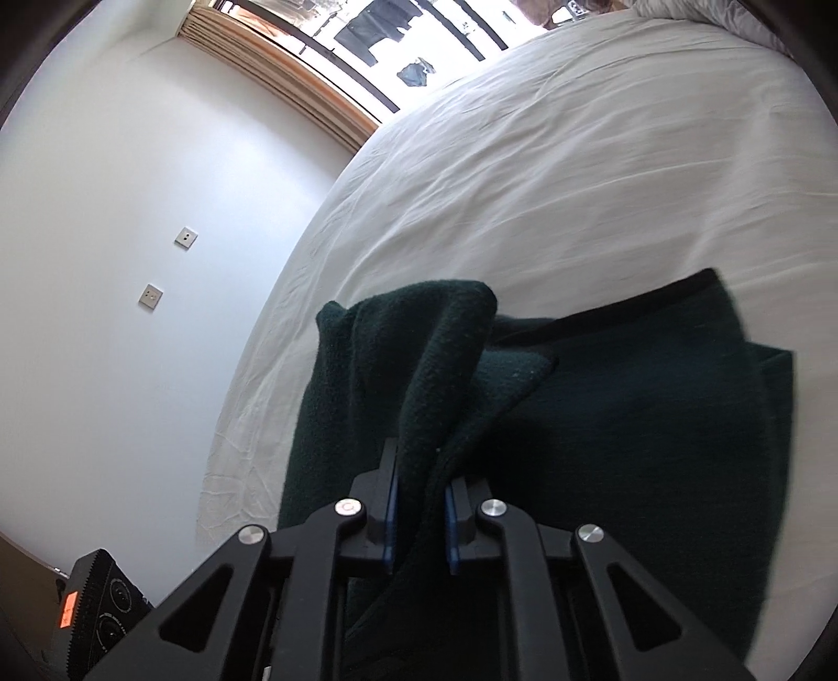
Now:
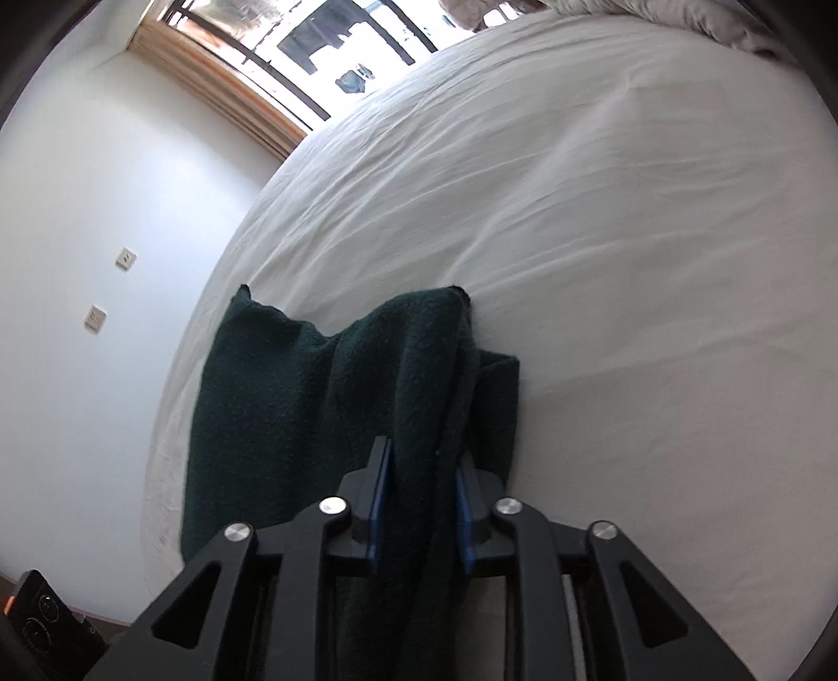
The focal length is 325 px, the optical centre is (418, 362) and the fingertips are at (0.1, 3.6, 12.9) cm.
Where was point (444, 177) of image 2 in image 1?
[637, 166]
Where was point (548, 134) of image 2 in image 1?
[723, 143]
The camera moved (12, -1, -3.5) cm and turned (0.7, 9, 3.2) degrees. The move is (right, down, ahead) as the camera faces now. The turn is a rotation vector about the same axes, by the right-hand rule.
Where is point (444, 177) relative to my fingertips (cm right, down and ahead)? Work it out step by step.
In image 1: (637, 166)
Lens distortion: too large to triangulate
Estimated depth ≈ 25.7 cm
Right of the camera ≈ 2.4 cm
Down from the camera ≈ -16.6 cm
Offset = (right, down, depth) − fingertips = (2.4, -16.6, 25.7) − (0.1, 3.6, 12.9) = (2.3, -20.2, 12.8) cm
Between the fingers? no
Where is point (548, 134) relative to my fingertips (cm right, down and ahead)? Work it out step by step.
In image 1: (723, 143)
Lens distortion: too large to triangulate
Estimated depth ≈ 20.5 cm
Right of the camera ≈ 10.8 cm
Down from the camera ≈ -19.0 cm
Offset = (right, down, depth) − fingertips = (10.8, -19.0, 20.5) − (0.1, 3.6, 12.9) = (10.7, -22.6, 7.6) cm
Between the fingers? no
